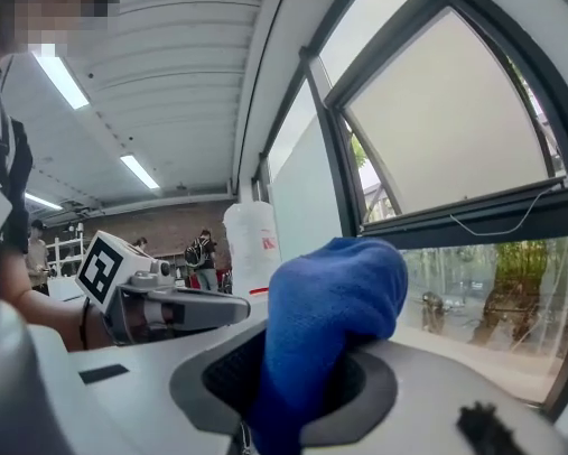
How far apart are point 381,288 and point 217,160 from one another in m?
3.49

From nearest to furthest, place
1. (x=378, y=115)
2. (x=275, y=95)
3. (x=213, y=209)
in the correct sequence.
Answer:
(x=378, y=115) → (x=275, y=95) → (x=213, y=209)

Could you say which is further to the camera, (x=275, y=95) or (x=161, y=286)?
(x=275, y=95)

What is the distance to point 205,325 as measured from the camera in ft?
0.47

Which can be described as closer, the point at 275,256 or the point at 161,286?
the point at 161,286

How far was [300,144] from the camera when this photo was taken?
144.1cm

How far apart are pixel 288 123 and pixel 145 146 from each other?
222.4 cm

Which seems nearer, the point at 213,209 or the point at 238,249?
the point at 238,249

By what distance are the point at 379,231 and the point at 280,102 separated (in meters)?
1.77

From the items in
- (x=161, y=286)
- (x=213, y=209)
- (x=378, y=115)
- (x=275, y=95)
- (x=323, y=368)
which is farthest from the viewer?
(x=213, y=209)

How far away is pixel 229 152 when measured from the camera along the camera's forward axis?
9.372ft

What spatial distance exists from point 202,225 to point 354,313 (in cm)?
438.2

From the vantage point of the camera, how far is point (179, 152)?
99.43 inches

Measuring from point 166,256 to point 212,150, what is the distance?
8.757 feet

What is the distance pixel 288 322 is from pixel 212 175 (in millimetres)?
3974

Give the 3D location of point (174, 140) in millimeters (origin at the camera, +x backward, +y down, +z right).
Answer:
(-2197, -1340, -1673)

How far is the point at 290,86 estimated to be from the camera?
4.768 feet

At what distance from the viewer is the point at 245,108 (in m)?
1.74

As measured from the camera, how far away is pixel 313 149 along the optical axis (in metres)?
1.28

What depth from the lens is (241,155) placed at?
8.878ft

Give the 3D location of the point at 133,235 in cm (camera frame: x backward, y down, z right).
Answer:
(-333.5, 15.5, -363.5)

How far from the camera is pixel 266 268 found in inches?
32.49

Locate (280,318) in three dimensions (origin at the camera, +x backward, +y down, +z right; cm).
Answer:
(-7.9, 4.6, -0.2)
